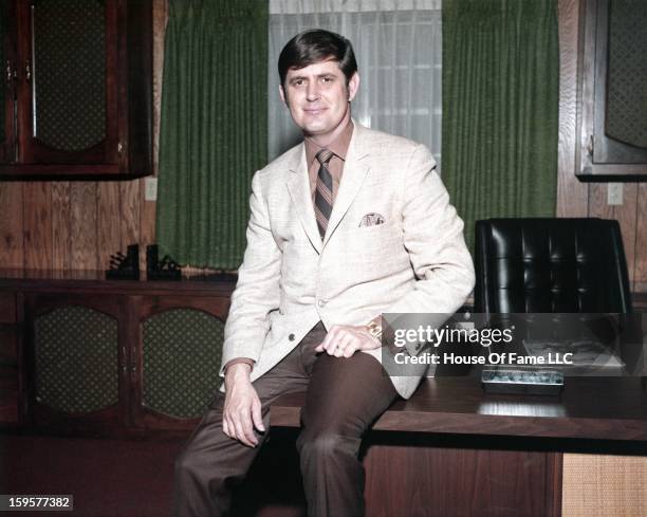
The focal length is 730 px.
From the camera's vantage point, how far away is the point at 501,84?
328cm

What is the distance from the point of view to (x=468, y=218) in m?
3.35

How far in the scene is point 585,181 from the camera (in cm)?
333

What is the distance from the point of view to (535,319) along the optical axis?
2.50 m

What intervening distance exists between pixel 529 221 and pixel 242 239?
57.8 inches

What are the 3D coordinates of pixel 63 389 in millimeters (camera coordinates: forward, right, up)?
(3318, -1175, -593)

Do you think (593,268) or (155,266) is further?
(155,266)

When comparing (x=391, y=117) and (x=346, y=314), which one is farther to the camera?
(x=391, y=117)

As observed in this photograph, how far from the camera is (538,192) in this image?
10.8 feet

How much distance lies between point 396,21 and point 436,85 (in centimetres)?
34

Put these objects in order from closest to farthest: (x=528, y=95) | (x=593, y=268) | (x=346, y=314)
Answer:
1. (x=346, y=314)
2. (x=593, y=268)
3. (x=528, y=95)

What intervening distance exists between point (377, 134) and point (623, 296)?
109 cm

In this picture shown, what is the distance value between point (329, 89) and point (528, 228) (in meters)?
1.00

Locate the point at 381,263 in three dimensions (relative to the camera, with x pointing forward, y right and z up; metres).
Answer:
(1.85, 0.15, -0.01)

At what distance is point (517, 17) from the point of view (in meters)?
3.24

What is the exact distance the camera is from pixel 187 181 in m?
3.54

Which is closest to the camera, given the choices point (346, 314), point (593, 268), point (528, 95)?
point (346, 314)

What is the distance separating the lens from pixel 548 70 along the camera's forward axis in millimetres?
3248

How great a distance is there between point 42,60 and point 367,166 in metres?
2.13

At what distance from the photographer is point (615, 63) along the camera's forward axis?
288cm

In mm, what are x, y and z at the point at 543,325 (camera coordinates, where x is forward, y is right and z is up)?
(2529, 760, -230)

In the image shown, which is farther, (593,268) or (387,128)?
(387,128)

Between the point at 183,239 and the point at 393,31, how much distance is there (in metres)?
1.40
